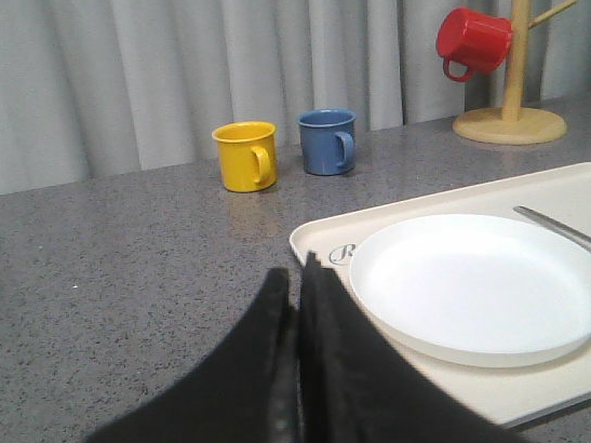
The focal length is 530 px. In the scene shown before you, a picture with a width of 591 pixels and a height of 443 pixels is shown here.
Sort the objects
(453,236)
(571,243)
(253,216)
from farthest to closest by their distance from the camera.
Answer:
(253,216)
(453,236)
(571,243)

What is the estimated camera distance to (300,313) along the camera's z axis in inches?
4.67

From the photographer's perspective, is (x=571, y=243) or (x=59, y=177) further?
(x=59, y=177)

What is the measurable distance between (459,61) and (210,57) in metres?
0.336

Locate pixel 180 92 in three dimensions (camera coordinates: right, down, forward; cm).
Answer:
(-15.6, -17.6, 71.4)

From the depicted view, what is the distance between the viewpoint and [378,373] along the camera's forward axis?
0.077 meters

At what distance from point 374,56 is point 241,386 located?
756 mm

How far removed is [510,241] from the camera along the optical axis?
45.4 centimetres

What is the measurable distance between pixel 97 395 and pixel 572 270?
0.346 m

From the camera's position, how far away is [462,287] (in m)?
0.410

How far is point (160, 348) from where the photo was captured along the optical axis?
38.7 centimetres

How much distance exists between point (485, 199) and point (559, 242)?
0.132 meters

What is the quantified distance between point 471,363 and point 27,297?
0.364 m

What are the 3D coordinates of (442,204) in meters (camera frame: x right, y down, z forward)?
(0.152, -0.017, 0.547)

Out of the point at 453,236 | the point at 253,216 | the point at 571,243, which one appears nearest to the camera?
the point at 571,243

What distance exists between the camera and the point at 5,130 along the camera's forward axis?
67.2cm

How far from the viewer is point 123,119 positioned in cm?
72.0

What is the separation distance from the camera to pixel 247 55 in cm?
71.5

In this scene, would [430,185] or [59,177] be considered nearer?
[430,185]

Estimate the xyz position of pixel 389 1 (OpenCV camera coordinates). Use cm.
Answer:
(13.4, -31.3, 73.7)

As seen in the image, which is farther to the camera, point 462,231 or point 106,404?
point 462,231

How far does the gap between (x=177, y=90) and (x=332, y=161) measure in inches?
9.34

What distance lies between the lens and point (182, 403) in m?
0.068
